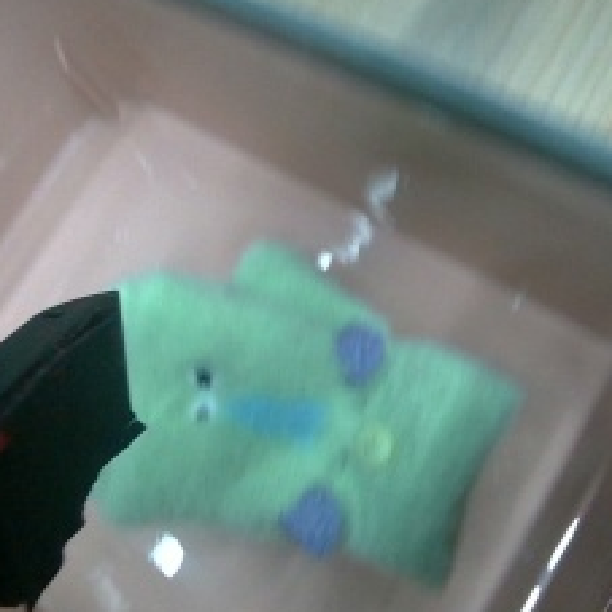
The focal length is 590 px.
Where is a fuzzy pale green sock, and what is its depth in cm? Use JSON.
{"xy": [324, 424], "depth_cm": 15.3}
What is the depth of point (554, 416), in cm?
18.0
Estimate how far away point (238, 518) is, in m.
0.152
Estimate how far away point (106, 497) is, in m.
0.152
